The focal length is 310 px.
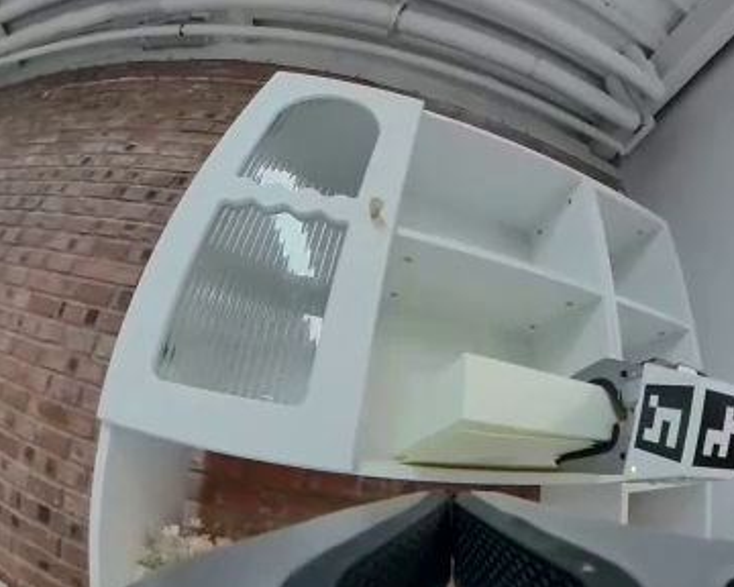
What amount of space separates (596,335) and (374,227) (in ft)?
1.372

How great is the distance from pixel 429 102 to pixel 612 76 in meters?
0.937

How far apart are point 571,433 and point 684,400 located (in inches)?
4.43

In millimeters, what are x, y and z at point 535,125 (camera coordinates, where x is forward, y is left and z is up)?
(1242, -731, 826)

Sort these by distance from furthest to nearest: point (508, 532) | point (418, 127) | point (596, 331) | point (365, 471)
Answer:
point (418, 127) → point (596, 331) → point (365, 471) → point (508, 532)

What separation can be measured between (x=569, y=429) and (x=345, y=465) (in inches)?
8.96

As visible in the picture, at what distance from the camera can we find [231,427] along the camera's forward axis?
306 mm

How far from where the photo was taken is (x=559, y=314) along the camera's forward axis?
53.4 centimetres

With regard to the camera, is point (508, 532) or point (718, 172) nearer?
point (508, 532)

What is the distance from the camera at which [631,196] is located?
1.123 metres

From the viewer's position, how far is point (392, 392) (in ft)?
1.874

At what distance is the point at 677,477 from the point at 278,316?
405mm

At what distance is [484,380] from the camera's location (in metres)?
0.229

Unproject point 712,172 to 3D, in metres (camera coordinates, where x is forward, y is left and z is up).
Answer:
(0.685, -1.233, 0.546)

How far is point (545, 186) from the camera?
0.642 metres

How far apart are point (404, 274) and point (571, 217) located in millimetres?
433

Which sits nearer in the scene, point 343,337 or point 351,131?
point 343,337

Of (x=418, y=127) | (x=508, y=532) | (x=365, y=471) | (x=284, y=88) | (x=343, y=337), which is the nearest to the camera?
(x=508, y=532)

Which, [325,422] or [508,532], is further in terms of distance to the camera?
[325,422]

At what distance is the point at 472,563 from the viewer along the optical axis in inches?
2.85

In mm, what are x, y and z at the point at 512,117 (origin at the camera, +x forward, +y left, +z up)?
(1237, -611, 836)

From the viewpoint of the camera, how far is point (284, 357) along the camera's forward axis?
34.6 centimetres

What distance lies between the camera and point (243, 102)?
1.051m
